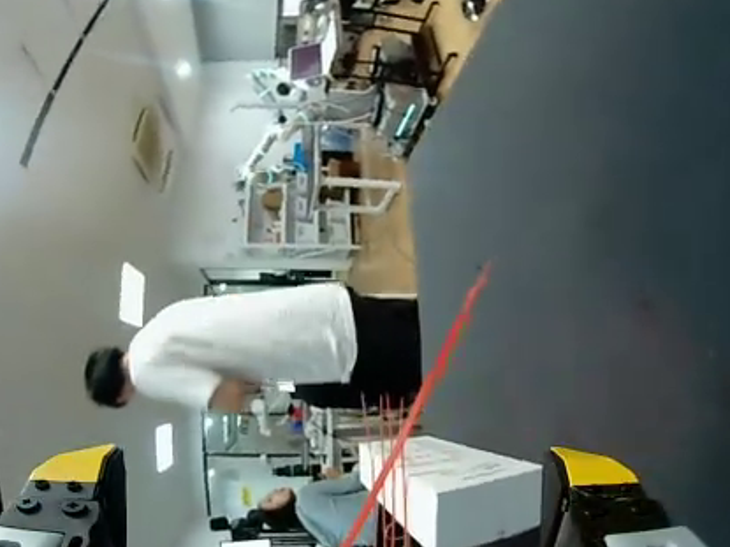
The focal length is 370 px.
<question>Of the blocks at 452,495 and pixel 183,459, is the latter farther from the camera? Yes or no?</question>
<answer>yes</answer>
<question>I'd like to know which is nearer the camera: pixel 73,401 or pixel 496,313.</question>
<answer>Closer: pixel 496,313</answer>
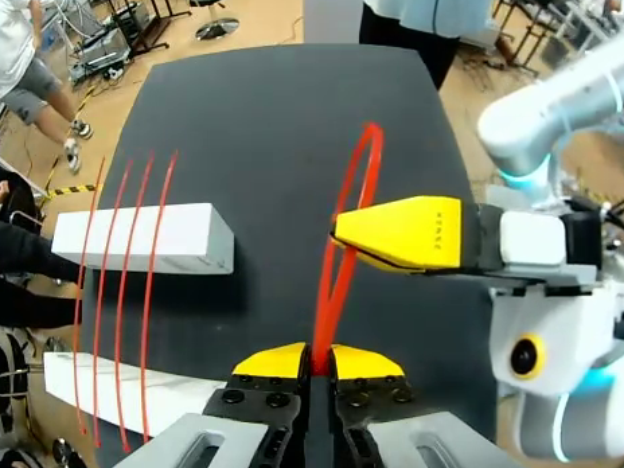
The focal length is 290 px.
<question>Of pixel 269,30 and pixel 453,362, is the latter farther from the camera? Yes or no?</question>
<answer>no</answer>
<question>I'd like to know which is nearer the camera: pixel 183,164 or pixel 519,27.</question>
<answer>Closer: pixel 183,164</answer>
